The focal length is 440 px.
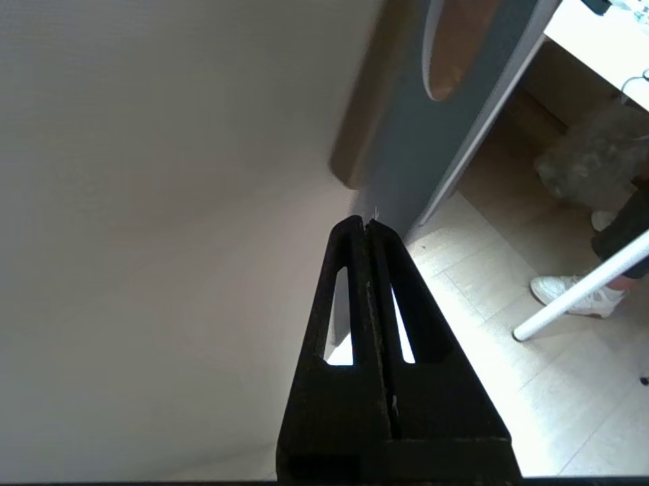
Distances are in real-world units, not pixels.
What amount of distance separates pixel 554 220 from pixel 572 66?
2.662 ft

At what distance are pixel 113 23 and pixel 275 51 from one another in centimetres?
6.4

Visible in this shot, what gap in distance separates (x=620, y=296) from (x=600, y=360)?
207 millimetres

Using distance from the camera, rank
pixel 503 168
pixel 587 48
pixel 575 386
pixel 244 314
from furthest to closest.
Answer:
pixel 503 168, pixel 575 386, pixel 587 48, pixel 244 314

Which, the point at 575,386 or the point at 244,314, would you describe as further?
the point at 575,386

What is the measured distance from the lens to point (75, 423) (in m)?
0.454

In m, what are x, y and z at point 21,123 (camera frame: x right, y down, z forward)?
(-0.122, -0.048, 0.177)

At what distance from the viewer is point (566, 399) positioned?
4.104 ft

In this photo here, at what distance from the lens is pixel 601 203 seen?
1715 millimetres

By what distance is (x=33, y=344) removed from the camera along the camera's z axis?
0.311 metres

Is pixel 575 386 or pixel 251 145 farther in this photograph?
pixel 575 386

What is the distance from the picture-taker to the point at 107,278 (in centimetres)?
28.2

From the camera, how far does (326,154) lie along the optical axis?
0.855 ft

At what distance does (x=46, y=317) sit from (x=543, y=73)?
2.403m

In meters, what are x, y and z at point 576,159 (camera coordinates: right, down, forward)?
(0.948, -0.313, 1.661)

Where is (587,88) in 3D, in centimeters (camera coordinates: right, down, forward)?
(117.4, -69.0, 197.6)

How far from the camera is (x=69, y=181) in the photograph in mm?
210

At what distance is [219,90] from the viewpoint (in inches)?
7.83

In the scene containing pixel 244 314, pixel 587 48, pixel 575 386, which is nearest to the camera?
pixel 244 314

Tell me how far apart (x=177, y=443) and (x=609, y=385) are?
4.124 feet

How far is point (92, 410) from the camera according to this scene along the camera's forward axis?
443 millimetres

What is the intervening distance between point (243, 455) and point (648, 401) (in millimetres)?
1215

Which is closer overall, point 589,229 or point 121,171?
point 121,171
